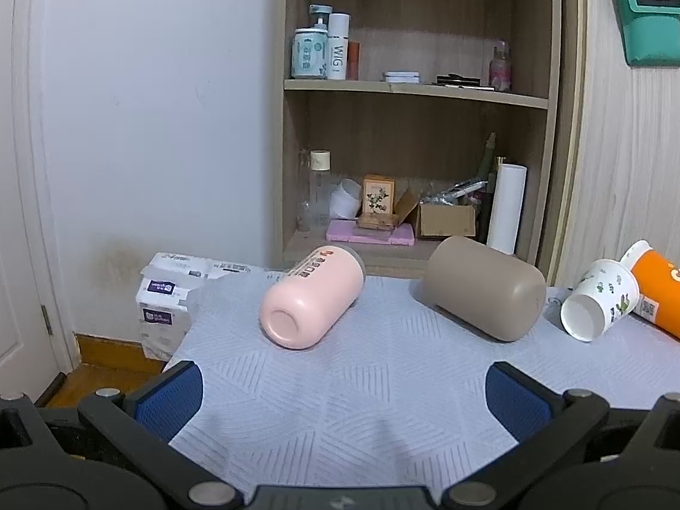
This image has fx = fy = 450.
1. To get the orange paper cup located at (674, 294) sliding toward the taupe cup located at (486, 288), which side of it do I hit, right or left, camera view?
right
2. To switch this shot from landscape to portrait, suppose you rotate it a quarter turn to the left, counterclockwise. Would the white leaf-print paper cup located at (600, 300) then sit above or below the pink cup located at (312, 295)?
above
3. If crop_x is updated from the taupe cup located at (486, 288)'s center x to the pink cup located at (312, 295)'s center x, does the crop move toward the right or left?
left
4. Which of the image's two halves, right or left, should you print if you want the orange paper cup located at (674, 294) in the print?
right
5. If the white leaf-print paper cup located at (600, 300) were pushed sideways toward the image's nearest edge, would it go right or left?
right
